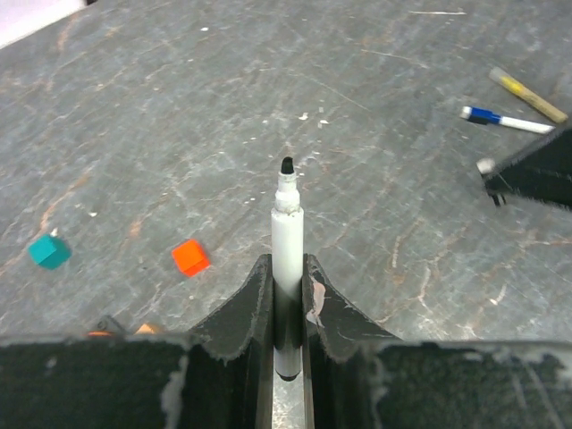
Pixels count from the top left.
How far is the surface at (159, 274) located from the surface at (352, 262)?
[a] 4.6 centimeters [b] 7.5 centimeters [c] 20.1 centimeters [d] 12.3 centimeters

[c] 20.1 centimeters

I need to know which is nearer the camera, the surface at (29, 42) or the surface at (352, 262).
[a] the surface at (29, 42) [b] the surface at (352, 262)

[b] the surface at (352, 262)

Distance of the surface at (341, 241) from the lens?
[a] 19.7 centimeters [b] 39.7 centimeters

[b] 39.7 centimeters

Checking: how far is the surface at (40, 60) from my camera right now?
[a] 35.7 centimeters [b] 54.0 centimeters

[b] 54.0 centimeters

